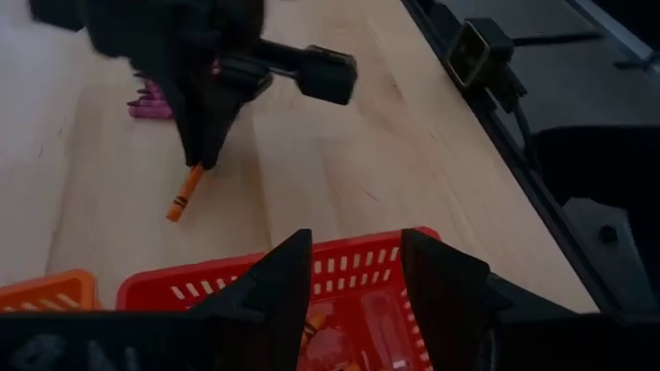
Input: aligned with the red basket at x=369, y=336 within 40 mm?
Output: No
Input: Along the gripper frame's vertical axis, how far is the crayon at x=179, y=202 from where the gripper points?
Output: The gripper's vertical error to the crayon at x=179, y=202, expressed in its own frame, is 31 mm down.
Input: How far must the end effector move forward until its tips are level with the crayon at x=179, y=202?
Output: 112 mm along the approach axis.
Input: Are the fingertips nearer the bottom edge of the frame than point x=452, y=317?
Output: No.
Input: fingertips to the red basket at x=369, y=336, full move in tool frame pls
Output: Go 12 mm to the right, 93 mm down and 58 mm forward.
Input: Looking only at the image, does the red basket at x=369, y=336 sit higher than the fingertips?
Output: No.
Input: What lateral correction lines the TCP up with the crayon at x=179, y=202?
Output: 114 mm to the left, roughly.
